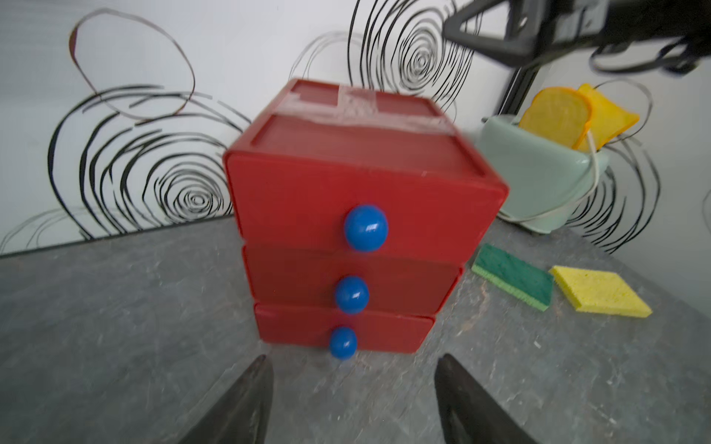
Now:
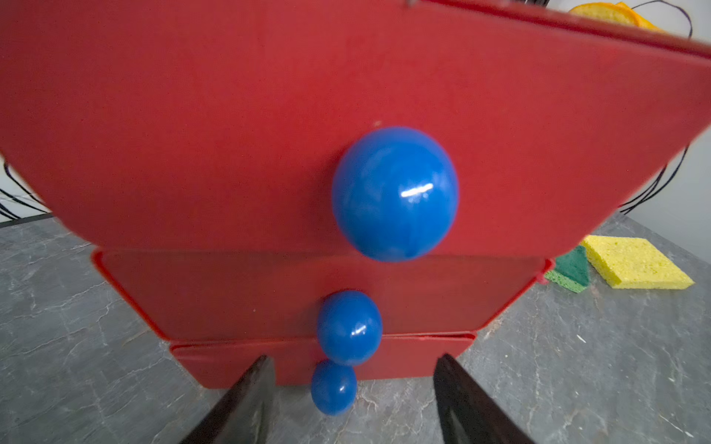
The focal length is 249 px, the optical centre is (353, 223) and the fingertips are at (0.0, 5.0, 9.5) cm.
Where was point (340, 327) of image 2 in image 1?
[346, 292]
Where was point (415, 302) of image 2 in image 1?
[390, 285]
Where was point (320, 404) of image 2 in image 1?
[333, 351]
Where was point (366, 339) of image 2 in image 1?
[360, 301]
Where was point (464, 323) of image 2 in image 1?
[424, 309]
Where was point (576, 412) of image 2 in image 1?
[519, 392]
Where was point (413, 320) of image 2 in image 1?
[392, 303]
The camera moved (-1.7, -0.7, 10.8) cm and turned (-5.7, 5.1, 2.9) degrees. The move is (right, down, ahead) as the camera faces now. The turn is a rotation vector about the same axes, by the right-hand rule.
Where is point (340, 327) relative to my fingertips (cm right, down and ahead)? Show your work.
In image 1: (346, 292)
Lens distortion: small
Corrected for the turn = (346, 292) rotated by (5.7, -5.1, -2.9) degrees = (327, 267)
Parallax in y = 267 - 327 = -60 px
Pixels from centre = 267 - 223 = 44 px
Depth = (focal length × move down - pixels from centre × move ahead) / parallax = (249 × (-0.7) - 44 × 10.8) / (-60) = (-174.3 - 475.2) / (-60) = -649.5 / (-60) = 10.8 cm
Right of the camera ≈ -0.6 cm
Down from the camera ≈ 4.2 cm
Offset = (right, down, depth) - fingertips = (-0.6, 4.2, 10.8) - (0.0, 5.0, 9.5) = (-0.6, -0.8, 1.3) cm
Between the fingers? no
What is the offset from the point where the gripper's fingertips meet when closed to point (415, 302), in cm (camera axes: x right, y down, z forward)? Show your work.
In image 1: (390, 285)
Lens distortion: small
Corrected for the turn = (390, 285) rotated by (5.7, -5.1, -2.9) degrees = (369, 257)
Parallax in x = 369 - 415 = -46 px
Pixels from centre = 369 - 353 = 16 px
Depth = (focal length × move right - pixels from centre × move ahead) / parallax = (249 × (-1.7) - 16 × 10.8) / (-46) = (-423.3 - 172.8) / (-46) = -596.1 / (-46) = 13.0 cm
Right of the camera ≈ 3.2 cm
Down from the camera ≈ 3.9 cm
Offset = (right, down, depth) - fingertips = (3.2, 3.9, 13.0) - (0.0, 5.0, 9.5) = (3.2, -1.1, 3.5) cm
Between the fingers? no
